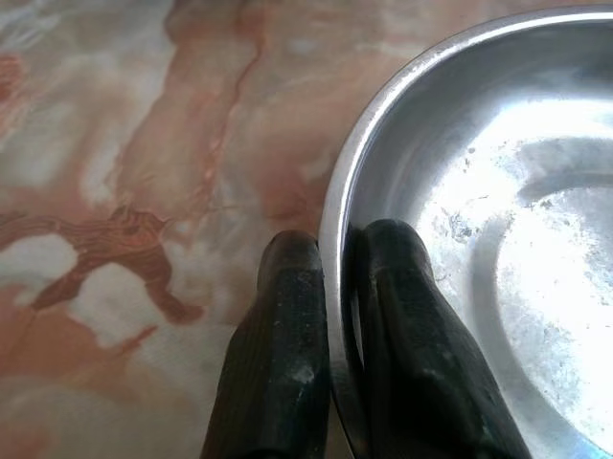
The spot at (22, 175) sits 14 centimetres from the camera.
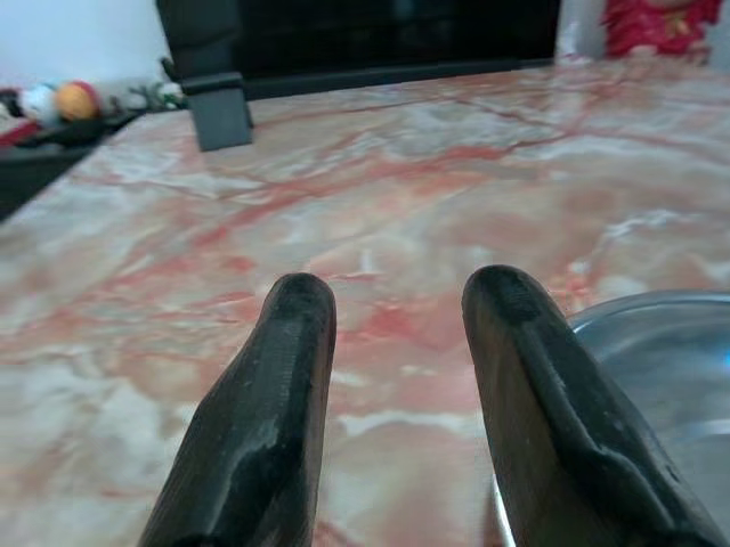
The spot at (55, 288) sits 33 centimetres from the camera.
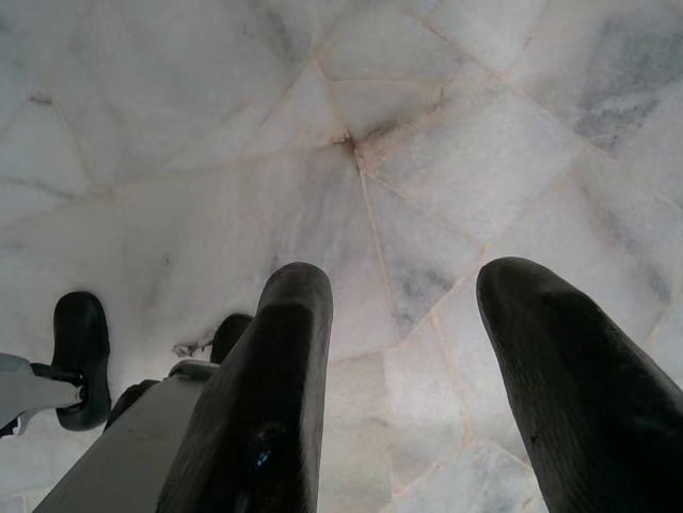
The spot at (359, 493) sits 67 centimetres from the camera.
